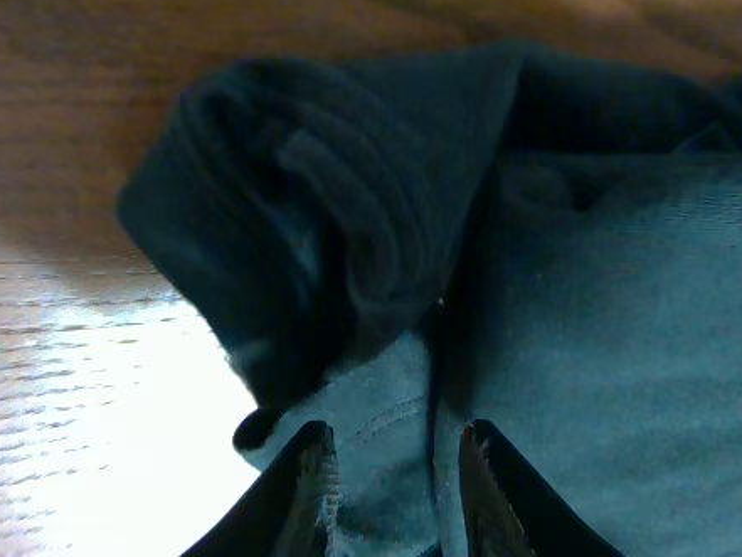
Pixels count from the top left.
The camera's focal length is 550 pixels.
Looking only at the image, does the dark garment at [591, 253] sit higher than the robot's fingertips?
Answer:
Yes
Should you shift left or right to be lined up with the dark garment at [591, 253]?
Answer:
Right
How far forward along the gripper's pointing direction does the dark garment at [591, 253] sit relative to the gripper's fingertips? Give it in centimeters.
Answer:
2 cm
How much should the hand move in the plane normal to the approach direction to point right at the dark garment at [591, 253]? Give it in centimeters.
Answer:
4 cm right / 3 cm up
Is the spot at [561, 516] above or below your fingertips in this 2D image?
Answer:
Below
